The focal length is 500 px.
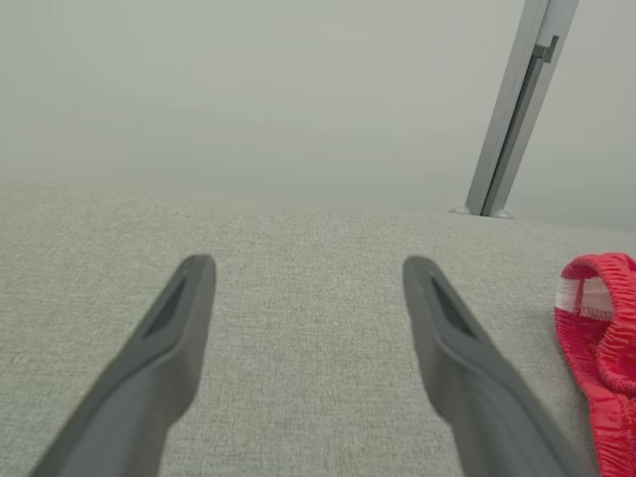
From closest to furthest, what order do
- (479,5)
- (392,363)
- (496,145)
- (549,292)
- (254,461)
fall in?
1. (254,461)
2. (392,363)
3. (549,292)
4. (479,5)
5. (496,145)

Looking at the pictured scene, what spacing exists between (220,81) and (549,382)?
59.0cm

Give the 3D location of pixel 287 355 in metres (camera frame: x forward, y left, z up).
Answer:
(0.270, 0.016, -0.064)

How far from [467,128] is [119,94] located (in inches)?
20.16

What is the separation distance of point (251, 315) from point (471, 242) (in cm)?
21.3

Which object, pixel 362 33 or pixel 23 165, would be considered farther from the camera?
pixel 23 165

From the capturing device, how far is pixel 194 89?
0.707 meters

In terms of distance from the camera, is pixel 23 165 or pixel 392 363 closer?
pixel 392 363

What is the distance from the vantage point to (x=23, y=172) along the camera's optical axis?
776 mm

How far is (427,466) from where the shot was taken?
222 mm

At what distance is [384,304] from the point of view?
1.051ft

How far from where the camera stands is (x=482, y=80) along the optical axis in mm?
688

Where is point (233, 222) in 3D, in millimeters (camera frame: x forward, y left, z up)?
(405, 68, 14)

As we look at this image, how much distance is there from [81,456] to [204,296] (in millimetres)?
37

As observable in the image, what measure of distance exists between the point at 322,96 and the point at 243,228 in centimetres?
37.3

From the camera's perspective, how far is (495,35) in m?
0.657

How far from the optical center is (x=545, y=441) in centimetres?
6.5

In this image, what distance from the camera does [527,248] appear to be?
1.369 ft

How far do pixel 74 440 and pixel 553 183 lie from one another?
2.684 feet

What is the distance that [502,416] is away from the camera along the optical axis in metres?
0.070

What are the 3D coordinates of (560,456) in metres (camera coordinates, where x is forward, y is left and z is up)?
(0.063, -0.032, -0.028)

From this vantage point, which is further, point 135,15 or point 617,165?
point 617,165

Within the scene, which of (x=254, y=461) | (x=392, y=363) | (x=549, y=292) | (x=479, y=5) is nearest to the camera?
(x=254, y=461)
